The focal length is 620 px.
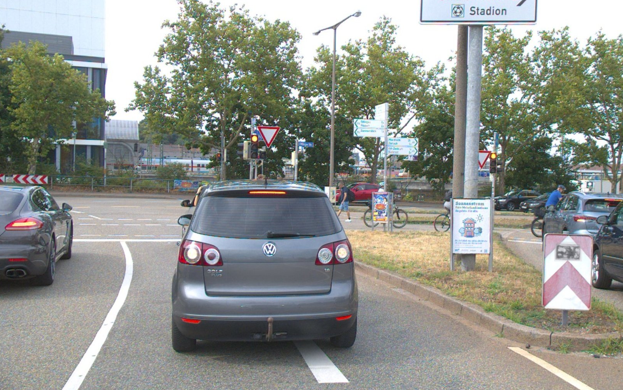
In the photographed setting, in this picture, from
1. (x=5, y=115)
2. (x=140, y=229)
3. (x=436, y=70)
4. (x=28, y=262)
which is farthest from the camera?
(x=436, y=70)

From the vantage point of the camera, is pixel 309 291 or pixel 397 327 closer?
pixel 309 291

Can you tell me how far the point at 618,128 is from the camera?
53399mm

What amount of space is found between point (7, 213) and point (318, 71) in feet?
131

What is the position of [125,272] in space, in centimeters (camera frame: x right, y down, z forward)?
(-318, 125, 1068)

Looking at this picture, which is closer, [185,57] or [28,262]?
[28,262]

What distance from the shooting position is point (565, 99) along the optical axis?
4855 cm

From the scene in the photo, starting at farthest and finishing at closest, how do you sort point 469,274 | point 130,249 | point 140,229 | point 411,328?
point 140,229
point 130,249
point 469,274
point 411,328

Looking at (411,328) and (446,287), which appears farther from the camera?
(446,287)

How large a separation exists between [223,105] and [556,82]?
26.7 meters

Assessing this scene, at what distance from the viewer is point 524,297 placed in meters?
7.34

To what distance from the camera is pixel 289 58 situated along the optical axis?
42.4 m

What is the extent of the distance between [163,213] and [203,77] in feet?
52.3

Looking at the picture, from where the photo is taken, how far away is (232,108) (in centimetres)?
4487

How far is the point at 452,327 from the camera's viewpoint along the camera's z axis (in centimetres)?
682

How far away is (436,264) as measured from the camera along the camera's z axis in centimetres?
1091

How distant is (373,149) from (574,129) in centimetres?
1568

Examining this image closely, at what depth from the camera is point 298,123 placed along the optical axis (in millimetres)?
46331

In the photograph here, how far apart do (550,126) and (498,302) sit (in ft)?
172

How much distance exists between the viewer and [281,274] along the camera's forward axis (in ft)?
18.0

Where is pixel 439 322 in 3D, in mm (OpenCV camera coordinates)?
(1444, 1375, 7065)

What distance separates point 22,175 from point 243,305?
1525 inches

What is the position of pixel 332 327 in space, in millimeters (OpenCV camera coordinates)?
(182, 1100, 5443)
